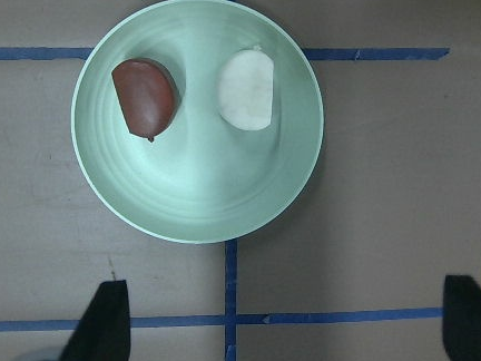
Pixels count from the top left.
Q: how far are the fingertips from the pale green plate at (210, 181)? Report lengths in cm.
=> I'd put it at 28.5 centimeters.
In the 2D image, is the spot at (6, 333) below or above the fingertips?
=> The spot at (6, 333) appears below the fingertips in the 2D image.
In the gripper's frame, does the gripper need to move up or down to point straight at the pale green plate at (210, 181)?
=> Move down.
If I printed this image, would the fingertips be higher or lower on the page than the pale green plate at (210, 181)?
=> In the image, the fingertips appear lower than the pale green plate at (210, 181).
